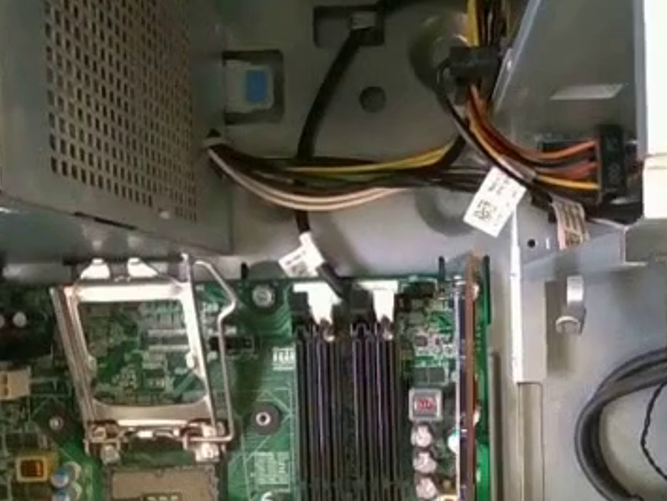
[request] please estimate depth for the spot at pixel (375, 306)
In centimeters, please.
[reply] Around 25 cm
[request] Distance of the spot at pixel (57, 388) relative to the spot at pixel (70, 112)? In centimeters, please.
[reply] Around 15 cm
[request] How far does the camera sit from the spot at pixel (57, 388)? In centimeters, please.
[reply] Around 28 cm
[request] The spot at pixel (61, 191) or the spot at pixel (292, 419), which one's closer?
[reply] The spot at pixel (61, 191)
